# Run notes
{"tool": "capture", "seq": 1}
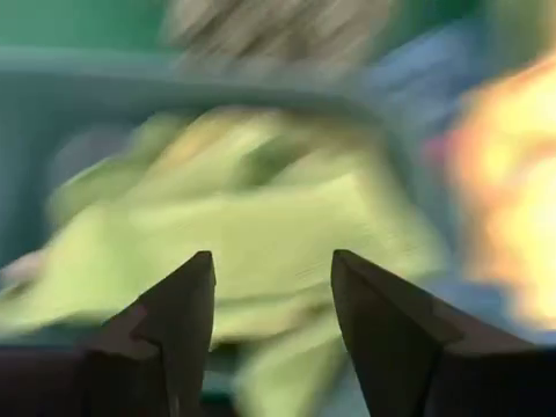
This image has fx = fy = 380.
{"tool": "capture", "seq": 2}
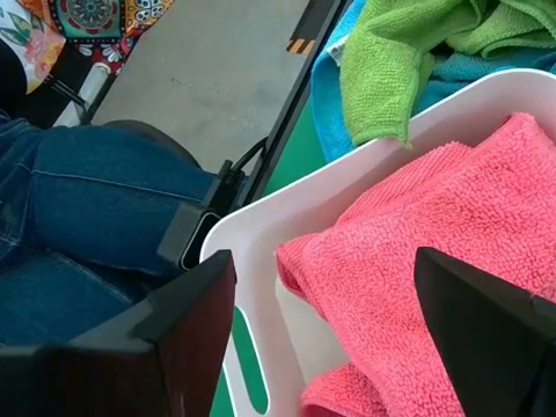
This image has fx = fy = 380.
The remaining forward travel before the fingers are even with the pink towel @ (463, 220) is 6.0 cm.
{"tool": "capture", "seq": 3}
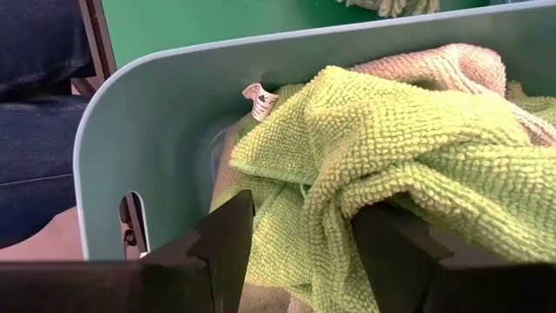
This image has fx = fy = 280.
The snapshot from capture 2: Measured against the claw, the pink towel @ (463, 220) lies right.
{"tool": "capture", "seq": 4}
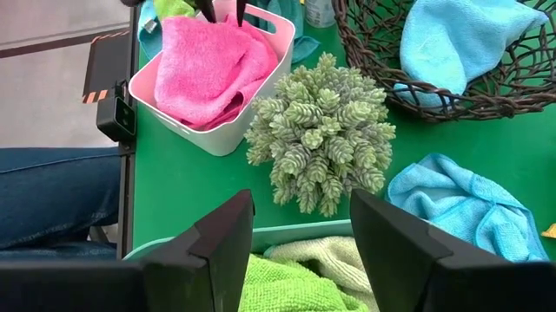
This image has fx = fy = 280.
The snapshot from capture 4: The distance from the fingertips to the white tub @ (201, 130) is 25.0 cm.
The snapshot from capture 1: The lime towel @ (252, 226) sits 7.6 cm from the gripper's fingertips.
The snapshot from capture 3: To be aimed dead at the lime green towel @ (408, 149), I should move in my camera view up.
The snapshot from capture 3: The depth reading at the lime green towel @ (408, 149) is 8.5 cm.
